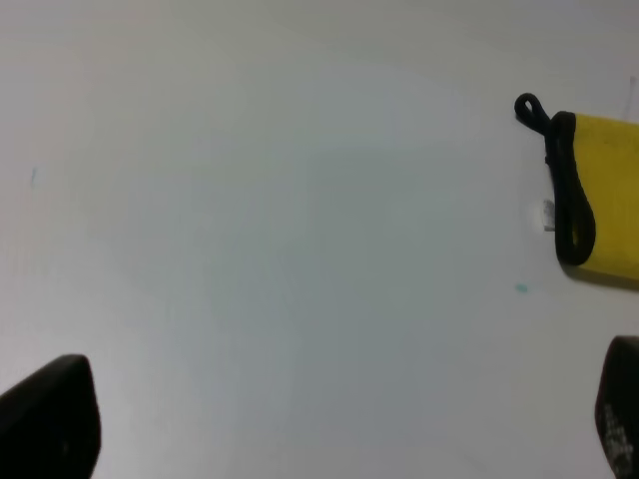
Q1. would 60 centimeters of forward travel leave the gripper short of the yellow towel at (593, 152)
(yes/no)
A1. no

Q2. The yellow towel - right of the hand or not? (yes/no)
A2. yes

